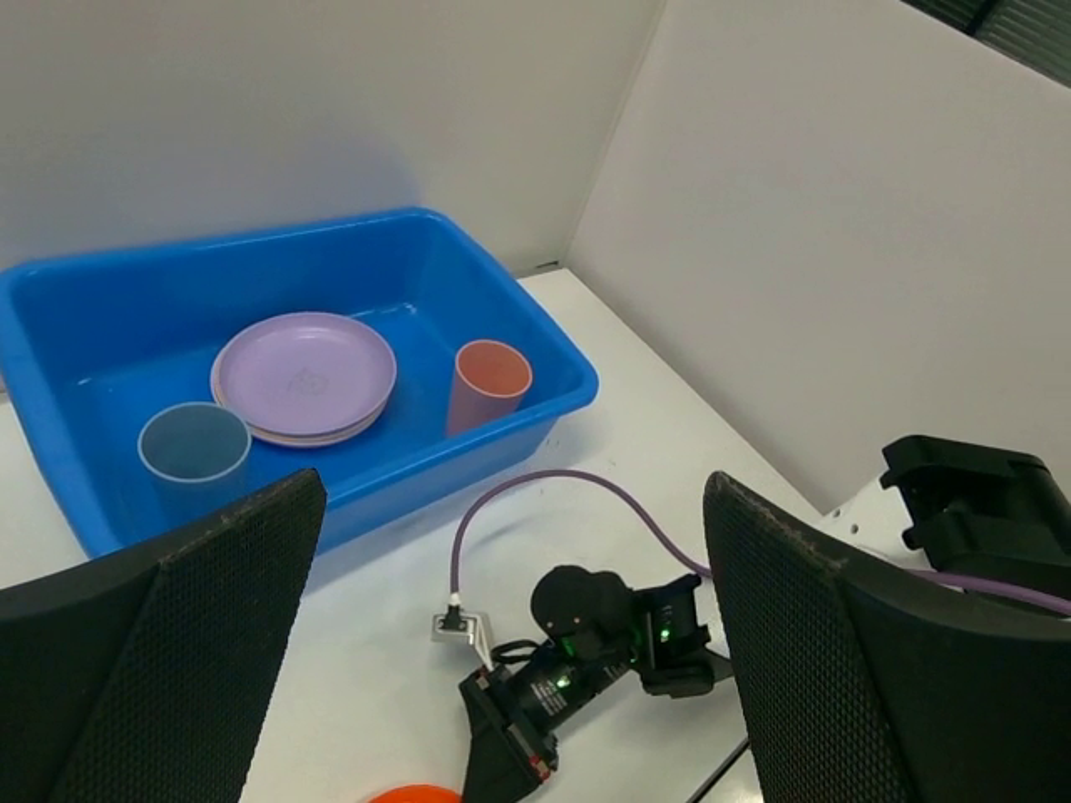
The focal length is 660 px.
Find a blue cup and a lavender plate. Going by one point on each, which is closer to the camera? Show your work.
Blue cup: at (194, 444), depth ≈ 59.3 cm
Lavender plate: at (303, 375), depth ≈ 78.6 cm
Comparison: 59.3 < 78.6
Closer to the camera: blue cup
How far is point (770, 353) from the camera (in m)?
0.934
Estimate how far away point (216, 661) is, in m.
0.100
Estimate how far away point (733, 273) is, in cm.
94.0
